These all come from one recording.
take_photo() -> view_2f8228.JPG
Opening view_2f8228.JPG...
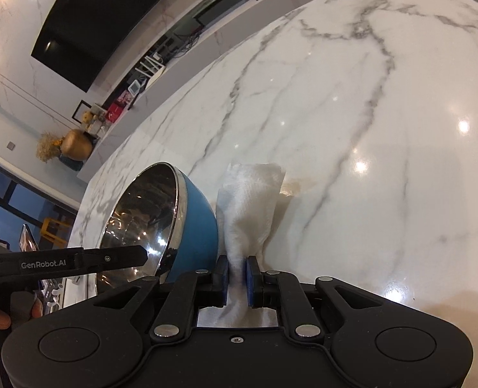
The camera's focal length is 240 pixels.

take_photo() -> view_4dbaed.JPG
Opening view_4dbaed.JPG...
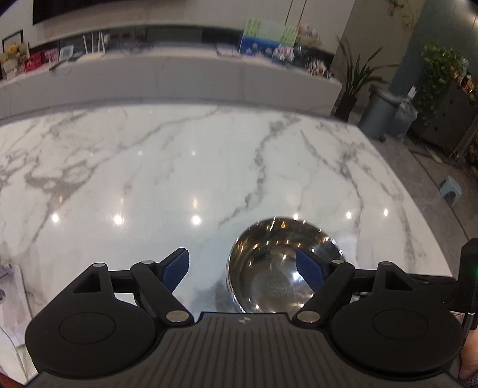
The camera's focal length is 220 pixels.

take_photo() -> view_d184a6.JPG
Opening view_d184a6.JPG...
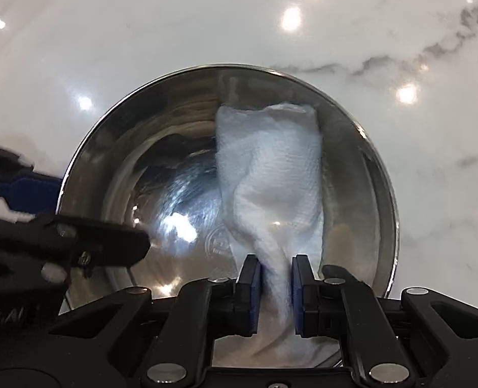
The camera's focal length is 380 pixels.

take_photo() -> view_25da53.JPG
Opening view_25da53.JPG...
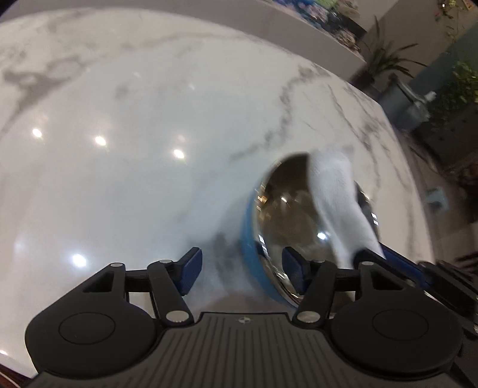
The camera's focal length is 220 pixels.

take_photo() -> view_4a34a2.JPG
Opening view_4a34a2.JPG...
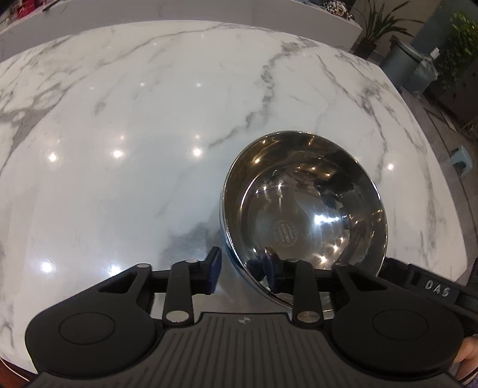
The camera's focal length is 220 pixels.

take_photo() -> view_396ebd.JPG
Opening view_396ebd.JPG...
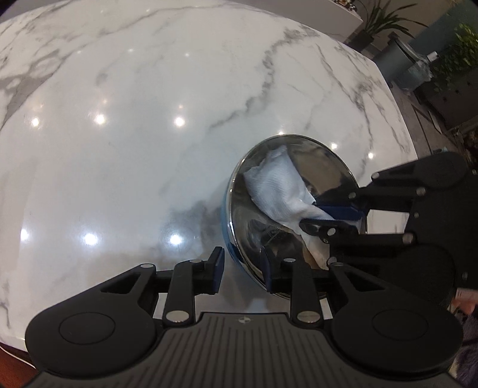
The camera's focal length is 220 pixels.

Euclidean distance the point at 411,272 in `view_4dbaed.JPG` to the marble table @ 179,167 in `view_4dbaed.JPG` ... 448 mm
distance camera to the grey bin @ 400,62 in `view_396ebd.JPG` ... 1103 mm
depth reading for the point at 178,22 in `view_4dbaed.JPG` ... 1083 mm
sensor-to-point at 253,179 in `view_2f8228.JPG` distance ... 151 mm
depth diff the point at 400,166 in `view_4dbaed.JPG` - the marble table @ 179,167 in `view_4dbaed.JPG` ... 1092 mm
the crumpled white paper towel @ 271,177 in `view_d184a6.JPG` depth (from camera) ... 139 mm
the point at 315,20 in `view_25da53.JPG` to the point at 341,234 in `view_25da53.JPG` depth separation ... 880 mm
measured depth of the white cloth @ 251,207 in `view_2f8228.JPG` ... 145 mm
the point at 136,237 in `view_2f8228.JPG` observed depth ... 211 mm
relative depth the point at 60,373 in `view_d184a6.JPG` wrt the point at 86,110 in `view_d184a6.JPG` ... -165 mm
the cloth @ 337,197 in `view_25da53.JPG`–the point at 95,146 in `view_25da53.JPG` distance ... 207 mm
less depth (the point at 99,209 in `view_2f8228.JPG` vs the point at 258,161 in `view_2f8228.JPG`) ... the point at 258,161 in `view_2f8228.JPG`
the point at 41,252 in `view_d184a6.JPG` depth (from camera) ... 98 mm
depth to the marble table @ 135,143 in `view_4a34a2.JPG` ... 200 mm
